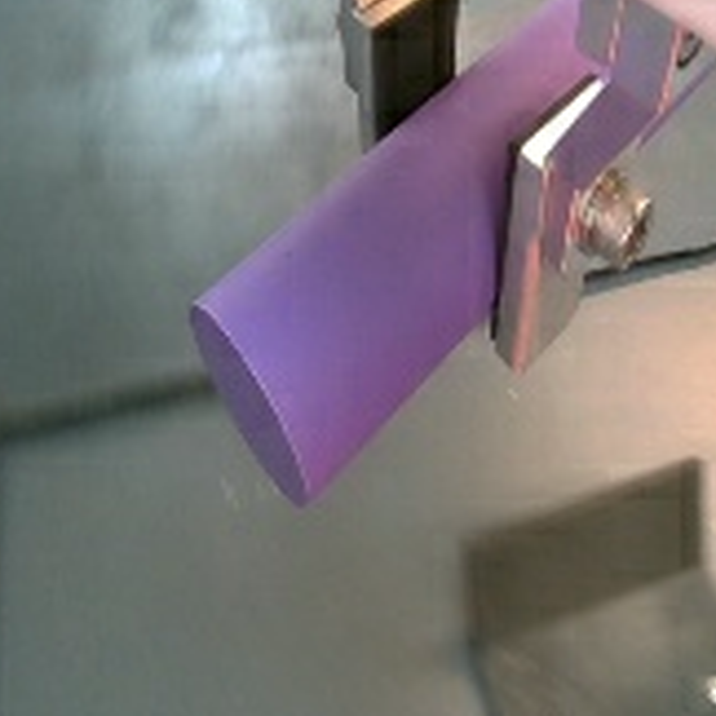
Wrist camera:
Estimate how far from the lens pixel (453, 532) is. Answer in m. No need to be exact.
0.33 metres.
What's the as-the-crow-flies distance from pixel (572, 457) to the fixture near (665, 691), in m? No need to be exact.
0.10 metres.
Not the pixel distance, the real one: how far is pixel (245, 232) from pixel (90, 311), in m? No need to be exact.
0.08 metres.
